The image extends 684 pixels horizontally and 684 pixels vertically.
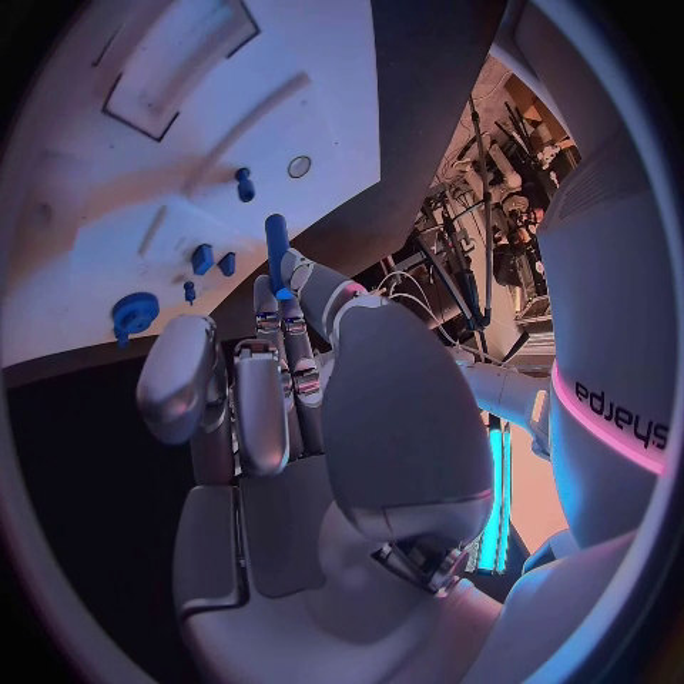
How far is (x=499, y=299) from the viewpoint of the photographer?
2.502 m

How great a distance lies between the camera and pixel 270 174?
0.136 meters

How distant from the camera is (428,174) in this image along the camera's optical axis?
0.254 m

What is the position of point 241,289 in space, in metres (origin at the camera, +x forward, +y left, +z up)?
(0.313, 0.170, 0.073)

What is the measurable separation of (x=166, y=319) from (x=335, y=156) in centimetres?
30.4

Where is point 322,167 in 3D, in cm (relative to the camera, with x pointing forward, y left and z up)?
(16.1, 1.5, 13.8)

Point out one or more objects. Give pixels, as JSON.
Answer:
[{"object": "blue peg", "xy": [277, 247]}]

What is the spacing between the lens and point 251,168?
12.0 cm

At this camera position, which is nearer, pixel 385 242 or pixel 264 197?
pixel 264 197

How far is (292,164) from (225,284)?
18.7 centimetres

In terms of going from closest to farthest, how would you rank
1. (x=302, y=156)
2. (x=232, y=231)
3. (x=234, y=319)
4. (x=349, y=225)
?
1. (x=302, y=156)
2. (x=232, y=231)
3. (x=349, y=225)
4. (x=234, y=319)

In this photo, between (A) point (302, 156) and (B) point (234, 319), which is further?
(B) point (234, 319)

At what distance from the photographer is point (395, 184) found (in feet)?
0.828

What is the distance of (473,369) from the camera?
1.294 feet

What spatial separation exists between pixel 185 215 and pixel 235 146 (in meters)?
0.066

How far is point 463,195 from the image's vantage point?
91.43 inches

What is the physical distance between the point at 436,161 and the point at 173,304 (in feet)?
1.403

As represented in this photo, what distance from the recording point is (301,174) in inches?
6.11
